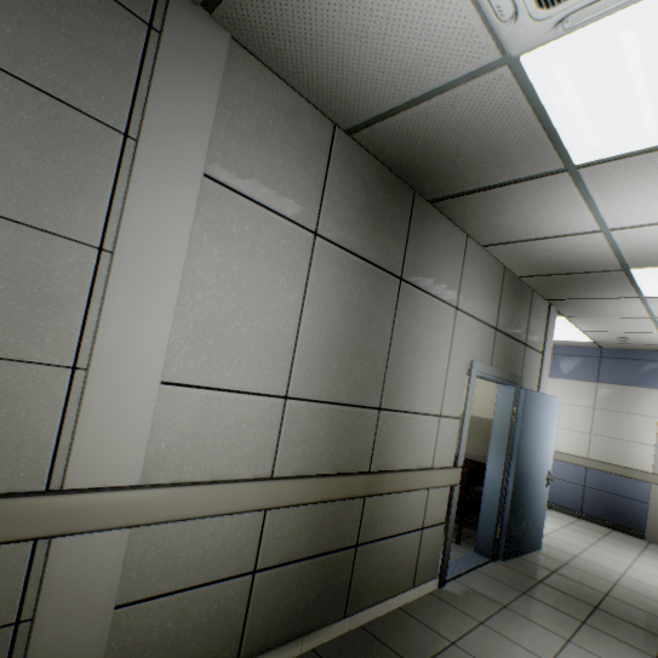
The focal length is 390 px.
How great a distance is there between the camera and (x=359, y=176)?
8.69 ft

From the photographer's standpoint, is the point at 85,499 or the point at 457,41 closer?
the point at 85,499

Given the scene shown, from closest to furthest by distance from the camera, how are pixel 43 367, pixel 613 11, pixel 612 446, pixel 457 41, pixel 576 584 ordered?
pixel 43 367
pixel 613 11
pixel 457 41
pixel 576 584
pixel 612 446

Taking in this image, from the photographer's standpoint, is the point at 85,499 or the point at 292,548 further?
the point at 292,548

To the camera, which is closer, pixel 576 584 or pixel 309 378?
pixel 309 378

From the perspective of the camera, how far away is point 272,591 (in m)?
2.21

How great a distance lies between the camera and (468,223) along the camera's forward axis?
348cm

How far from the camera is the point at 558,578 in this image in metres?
4.37

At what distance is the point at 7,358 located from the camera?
1329 mm

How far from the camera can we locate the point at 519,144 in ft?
7.81

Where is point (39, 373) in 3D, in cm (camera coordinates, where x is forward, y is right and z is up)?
(140, -109, -17)

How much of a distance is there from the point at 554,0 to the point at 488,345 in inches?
124

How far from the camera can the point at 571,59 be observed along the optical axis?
1.80 meters

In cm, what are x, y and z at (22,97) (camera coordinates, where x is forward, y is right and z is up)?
(136, -109, 81)

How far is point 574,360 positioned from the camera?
8087 mm

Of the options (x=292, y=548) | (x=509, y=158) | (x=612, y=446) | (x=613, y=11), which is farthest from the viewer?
(x=612, y=446)

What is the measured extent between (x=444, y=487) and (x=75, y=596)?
3.06m

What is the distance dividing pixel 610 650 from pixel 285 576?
289cm

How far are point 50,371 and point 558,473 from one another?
893cm

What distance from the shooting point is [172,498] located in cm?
172

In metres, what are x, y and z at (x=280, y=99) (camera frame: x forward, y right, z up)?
(2.17, -0.27, 1.24)

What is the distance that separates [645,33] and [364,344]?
1.94 metres

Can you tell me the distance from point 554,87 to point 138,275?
82.9 inches
